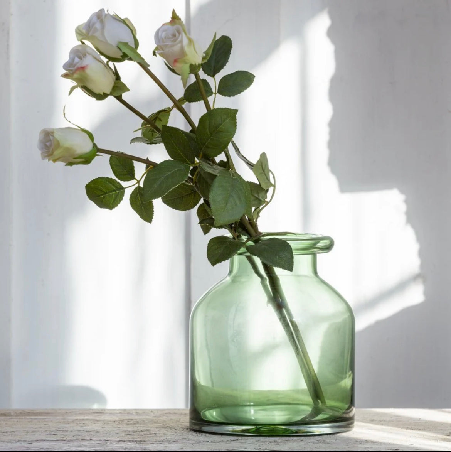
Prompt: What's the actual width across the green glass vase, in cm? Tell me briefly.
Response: Approximately 17.1 cm.

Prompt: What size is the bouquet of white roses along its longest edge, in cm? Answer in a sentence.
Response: I make the bouquet of white roses about 44.9 cm.

